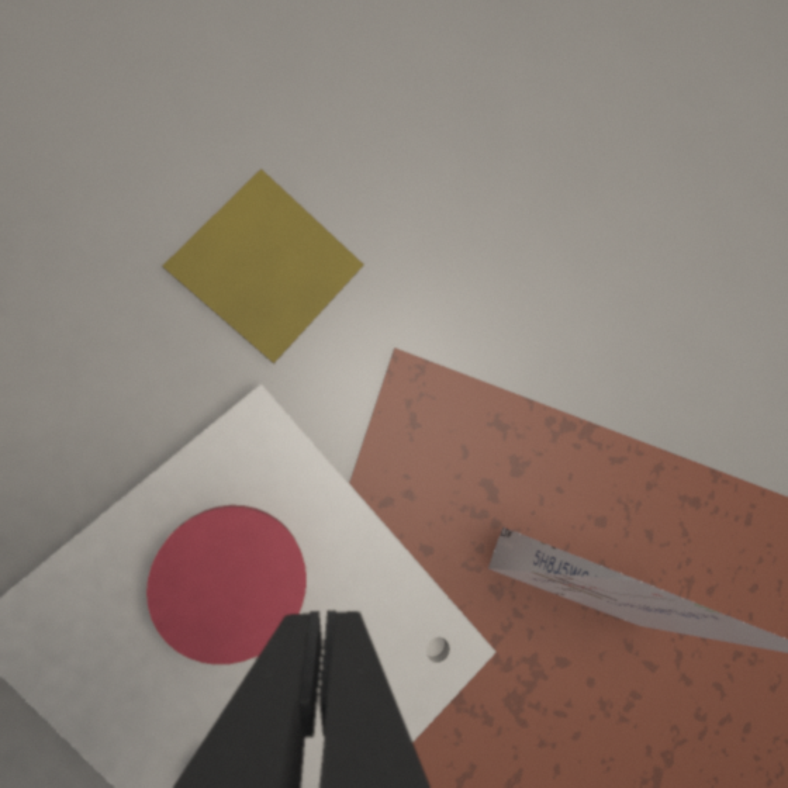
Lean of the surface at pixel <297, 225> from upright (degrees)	90
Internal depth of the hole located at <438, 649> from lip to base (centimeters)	0.6
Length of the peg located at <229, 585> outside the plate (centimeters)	0.8
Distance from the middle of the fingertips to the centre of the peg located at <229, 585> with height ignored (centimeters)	2.8
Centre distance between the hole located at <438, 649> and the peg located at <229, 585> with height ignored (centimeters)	8.3
